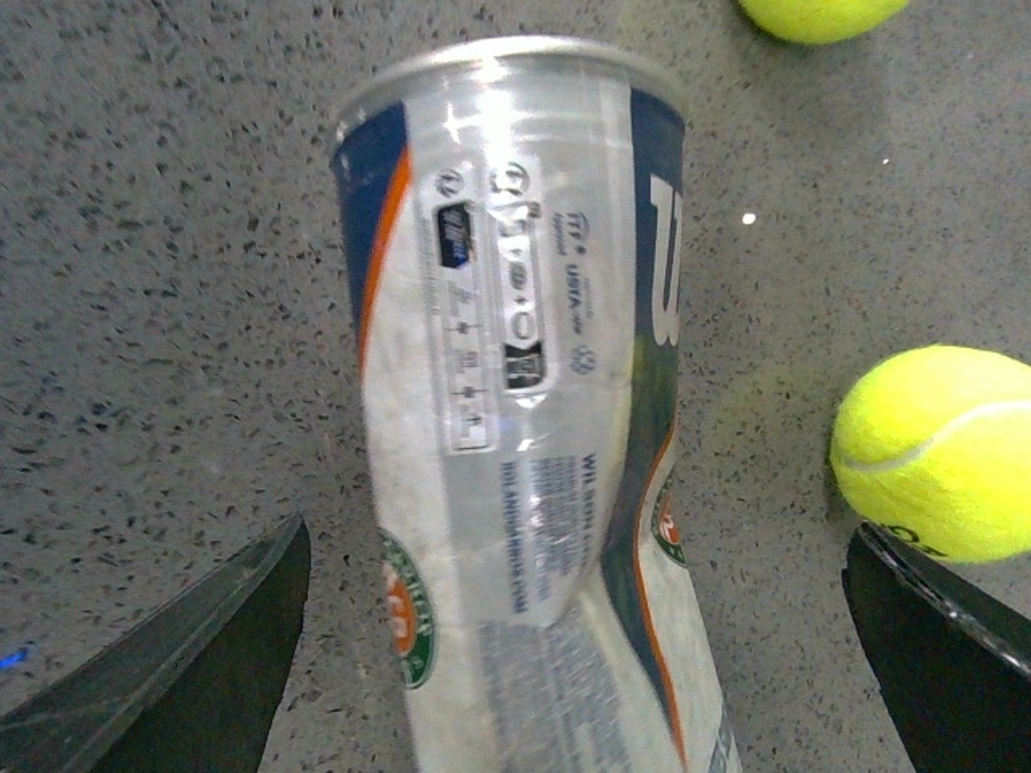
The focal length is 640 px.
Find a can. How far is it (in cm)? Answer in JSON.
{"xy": [509, 173], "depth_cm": 9.4}
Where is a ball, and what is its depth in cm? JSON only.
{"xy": [931, 427], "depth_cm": 18.0}
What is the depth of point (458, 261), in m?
0.095
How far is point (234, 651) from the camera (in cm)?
7.8
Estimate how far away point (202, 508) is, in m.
0.141
